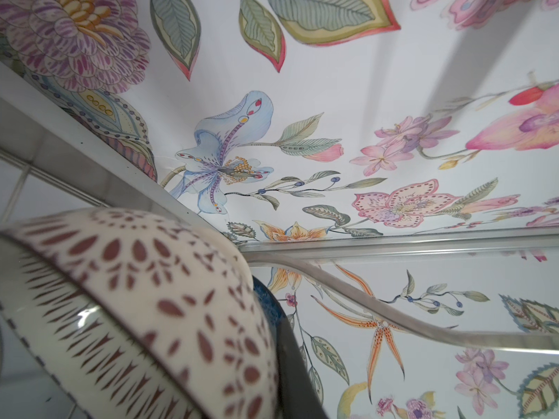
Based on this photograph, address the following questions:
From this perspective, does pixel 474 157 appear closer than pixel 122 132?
No

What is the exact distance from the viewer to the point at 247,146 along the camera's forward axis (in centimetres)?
25.0

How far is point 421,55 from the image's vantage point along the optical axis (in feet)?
0.551

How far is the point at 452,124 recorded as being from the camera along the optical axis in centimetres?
23.2

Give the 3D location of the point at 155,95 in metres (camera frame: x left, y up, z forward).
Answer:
(0.100, 0.086, 0.178)

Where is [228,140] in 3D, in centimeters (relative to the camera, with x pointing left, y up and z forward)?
(5.4, 6.8, 23.7)

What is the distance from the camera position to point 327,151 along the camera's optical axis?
0.865 ft

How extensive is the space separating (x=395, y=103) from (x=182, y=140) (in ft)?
0.659

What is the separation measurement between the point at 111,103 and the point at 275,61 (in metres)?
0.133

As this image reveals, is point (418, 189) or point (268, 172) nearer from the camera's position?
point (268, 172)

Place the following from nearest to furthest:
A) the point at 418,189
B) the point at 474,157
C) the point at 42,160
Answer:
the point at 42,160 < the point at 474,157 < the point at 418,189

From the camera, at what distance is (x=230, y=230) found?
462 millimetres

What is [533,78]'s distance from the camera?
190 mm

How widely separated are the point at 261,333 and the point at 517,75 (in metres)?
0.254

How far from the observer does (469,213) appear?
0.415 metres

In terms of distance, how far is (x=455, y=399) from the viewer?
1.414 feet

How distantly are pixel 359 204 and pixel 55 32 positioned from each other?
14.73 inches
